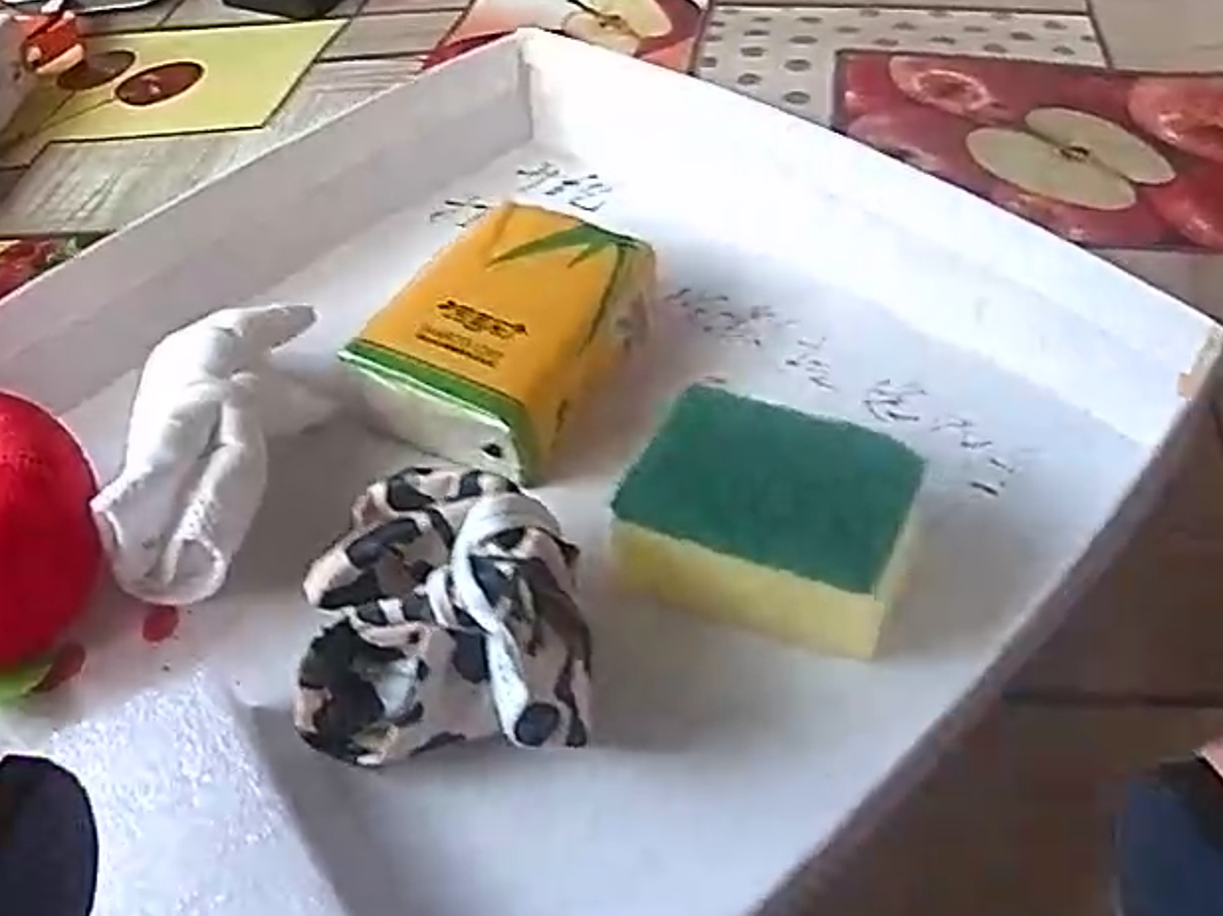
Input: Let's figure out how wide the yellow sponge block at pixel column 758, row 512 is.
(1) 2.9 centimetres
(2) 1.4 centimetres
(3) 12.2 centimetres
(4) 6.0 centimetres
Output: 4
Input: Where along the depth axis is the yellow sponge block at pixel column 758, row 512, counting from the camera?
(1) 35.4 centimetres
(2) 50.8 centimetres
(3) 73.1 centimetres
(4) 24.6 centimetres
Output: 4
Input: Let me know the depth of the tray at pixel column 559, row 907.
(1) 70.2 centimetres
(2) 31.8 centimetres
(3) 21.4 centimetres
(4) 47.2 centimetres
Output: 3
